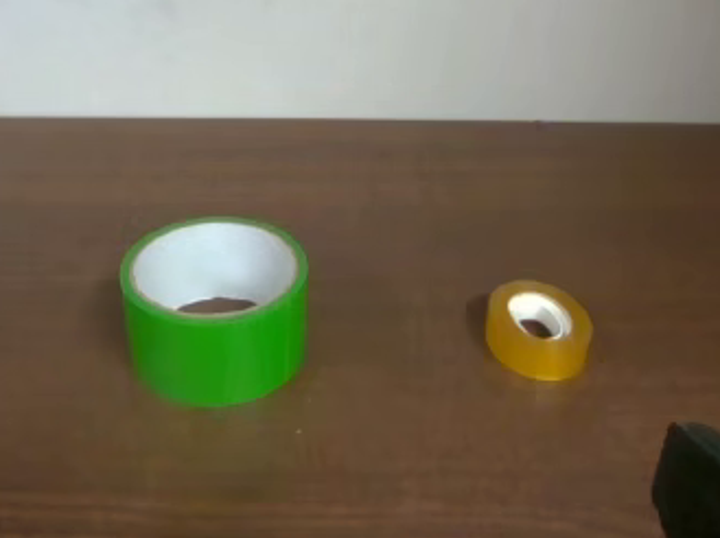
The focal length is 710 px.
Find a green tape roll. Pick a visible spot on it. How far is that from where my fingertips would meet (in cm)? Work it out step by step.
Where the fingertips would meet: pixel (318, 455), depth ≈ 9.5 cm
Green tape roll: pixel (211, 359), depth ≈ 31.7 cm
Forward = object depth − fingertip depth = 31.7 − 9.5 = 22.2 cm
Right of the fingertips ≈ -4.8 cm
Down from the fingertips ≈ 3.9 cm
Straight-line distance = √(forward² + right² + down²) = √(22.2² + (-4.8)² + 3.9²) = 23.0 cm
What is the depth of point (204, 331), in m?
0.309
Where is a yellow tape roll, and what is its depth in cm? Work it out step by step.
Position in the image: (541, 357)
Opposite edges: (487, 318), (587, 343)
Apparent size = √((587 − 487)² + (343 − 318)²) = 103 px
Actual size ≈ 5.0 cm
Depth = focal length × actual size ÷ apparent size = 710 × 5.0 ÷ 103 = 34.5 cm
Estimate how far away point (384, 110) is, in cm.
63.9
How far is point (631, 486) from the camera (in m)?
0.299
